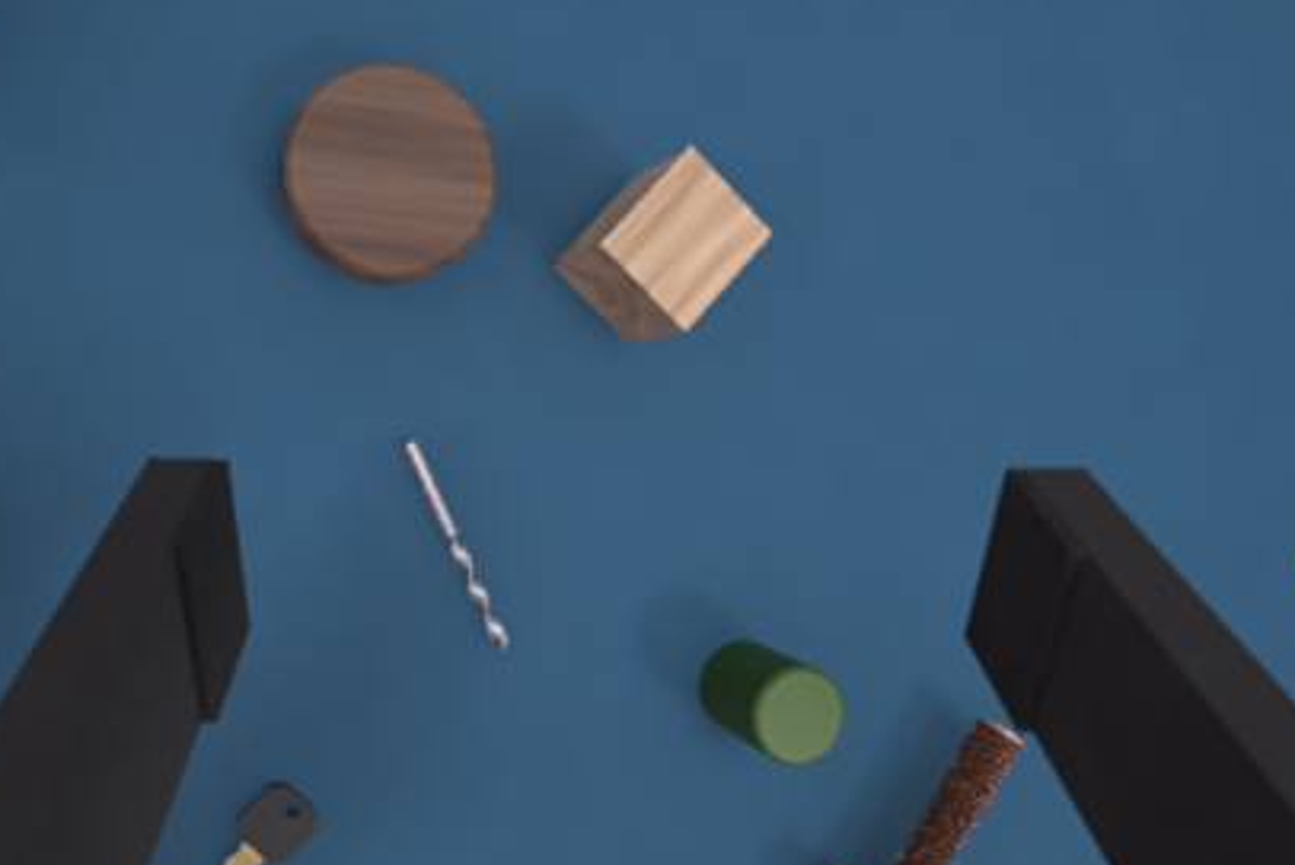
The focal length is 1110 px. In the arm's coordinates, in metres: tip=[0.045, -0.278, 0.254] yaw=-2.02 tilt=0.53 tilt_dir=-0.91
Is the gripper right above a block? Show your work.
Block: pixel (661, 247)
Going straight down, the gripper lands at: (372, 464)
Error right in the image: about 0.068 m
Error up in the image: about 0.057 m
Image right, in the arm's axes = (cos(yaw), sin(yaw)) = (cos(-2.02), sin(-2.02)) = (-0.434, -0.901)
Image up, in the arm's axes = (-sin(yaw), cos(yaw)) = (0.901, -0.434)
Move = error right * image right + error up * image up = 0.068 * (-0.434, -0.901) + 0.057 * (0.901, -0.434) = (0.022, -0.086) m
Target = tip + move = (0.045, -0.278) + (0.022, -0.086) = (0.067, -0.364) m
Length of the move = sqrt(0.022^2 + (-0.086)^2) = 0.089 m
Lined up (within 0.02 m)? 0.089 >= 0.02, so no
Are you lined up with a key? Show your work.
Key: pixel (259, 844)
Going straight down, the gripper lands at: (372, 464)
Error right in the image: about -0.030 m
Error up in the image: about -0.103 m
Image right, in the arm's axes = (cos(yaw), sin(yaw)) = (cos(-2.02), sin(-2.02)) = (-0.434, -0.901)
Image up, in the arm's axes = (-sin(yaw), cos(yaw)) = (0.901, -0.434)
Move = error right * image right + error up * image up = -0.030 * (-0.434, -0.901) + (-0.103) * (0.901, -0.434) = (-0.080, 0.072) m
Target = tip + move = (0.045, -0.278) + (-0.080, 0.072) = (-0.035, -0.206) m
Length of the move = sqrt((-0.080)^2 + 0.072^2) = 0.108 m
Lined up (within 0.02 m)? 0.108 >= 0.02, so no
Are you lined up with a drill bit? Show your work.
Drill bit: pixel (451, 534)
Going straight down, the gripper lands at: (372, 464)
Error right in the image: about 0.022 m
Error up in the image: about -0.020 m
Image right, in the arm's axes = (cos(yaw), sin(yaw)) = (cos(-2.02), sin(-2.02)) = (-0.434, -0.901)
Image up, in the arm's axes = (-sin(yaw), cos(yaw)) = (0.901, -0.434)
Move = error right * image right + error up * image up = 0.022 * (-0.434, -0.901) + (-0.020) * (0.901, -0.434) = (-0.028, -0.011) m
Target = tip + move = (0.045, -0.278) + (-0.028, -0.011) = (0.017, -0.289) m
Length of the move = sqrt((-0.028)^2 + (-0.011)^2) = 0.030 m
Lined up (within 0.02 m)? 0.030 >= 0.02, so no
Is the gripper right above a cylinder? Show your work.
Cylinder: pixel (387, 173)
Going straight down, the gripper lands at: (372, 464)
Error right in the image: about 0.000 m
Error up in the image: about 0.076 m
Image right, in the arm's axes = (cos(yaw), sin(yaw)) = (cos(-2.02), sin(-2.02)) = (-0.434, -0.901)
Image up, in the arm's axes = (-sin(yaw), cos(yaw)) = (0.901, -0.434)
Move = error right * image right + error up * image up = 0.000 * (-0.434, -0.901) + 0.076 * (0.901, -0.434) = (0.068, -0.033) m
Target = tip + move = (0.045, -0.278) + (0.068, -0.033) = (0.113, -0.311) m
Length of the move = sqrt(0.068^2 + (-0.033)^2) = 0.076 m
Lined up (within 0.02 m)? 0.076 >= 0.02, so no
